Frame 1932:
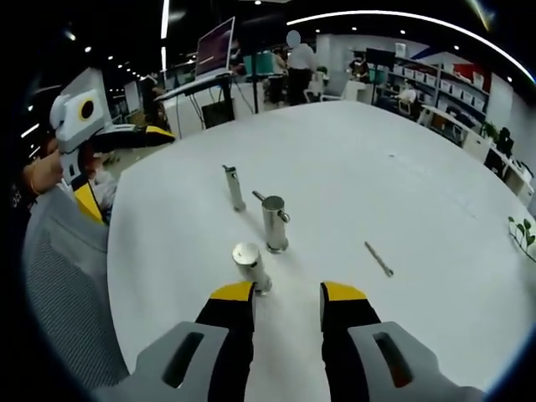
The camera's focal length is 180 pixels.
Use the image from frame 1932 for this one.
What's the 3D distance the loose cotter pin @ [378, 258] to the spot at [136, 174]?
53.1cm
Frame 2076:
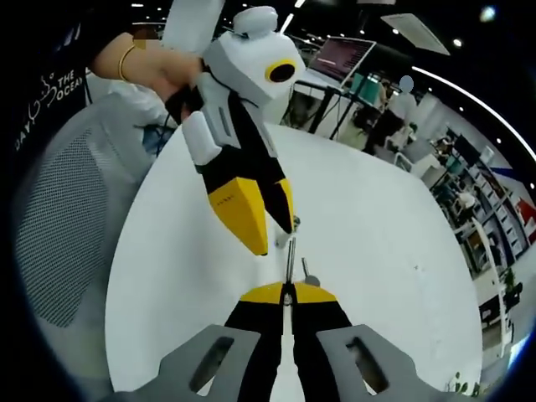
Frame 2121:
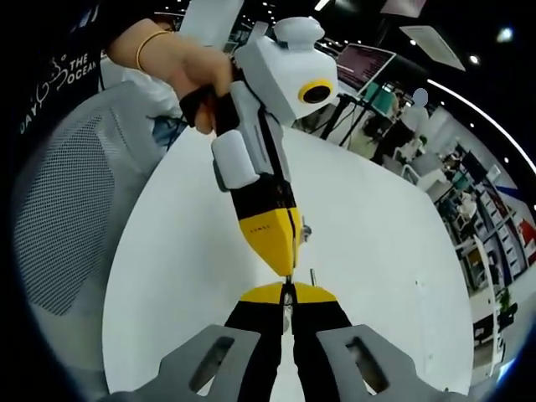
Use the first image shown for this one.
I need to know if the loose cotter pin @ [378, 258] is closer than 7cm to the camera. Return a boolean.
false
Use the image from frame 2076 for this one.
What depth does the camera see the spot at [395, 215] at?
42.2cm
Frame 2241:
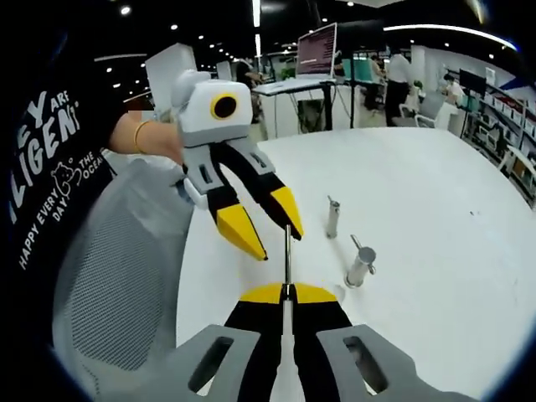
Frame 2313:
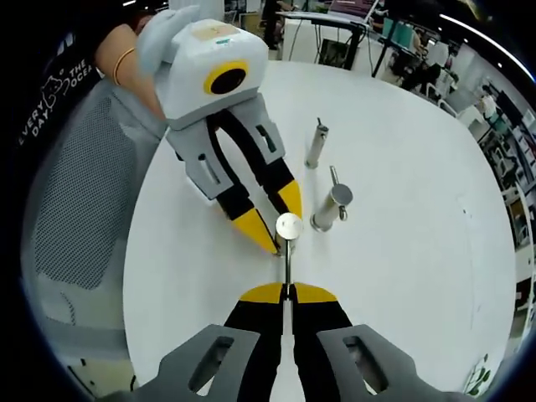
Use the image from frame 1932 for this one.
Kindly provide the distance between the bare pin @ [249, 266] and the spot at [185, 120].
194.3cm
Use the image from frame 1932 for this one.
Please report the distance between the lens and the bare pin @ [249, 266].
11.2cm
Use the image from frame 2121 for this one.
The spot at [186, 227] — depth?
21.7cm
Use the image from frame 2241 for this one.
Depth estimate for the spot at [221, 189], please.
13.8cm
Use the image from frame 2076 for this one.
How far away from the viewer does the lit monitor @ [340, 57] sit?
47.6cm
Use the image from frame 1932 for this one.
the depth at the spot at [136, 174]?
34.6cm
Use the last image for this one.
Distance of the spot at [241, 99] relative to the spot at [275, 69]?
36.6cm
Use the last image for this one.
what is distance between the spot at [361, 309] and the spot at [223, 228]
17.6cm
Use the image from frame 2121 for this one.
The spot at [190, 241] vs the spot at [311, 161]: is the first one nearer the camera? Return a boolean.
true
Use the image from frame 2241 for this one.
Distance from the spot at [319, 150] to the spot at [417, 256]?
35.7cm
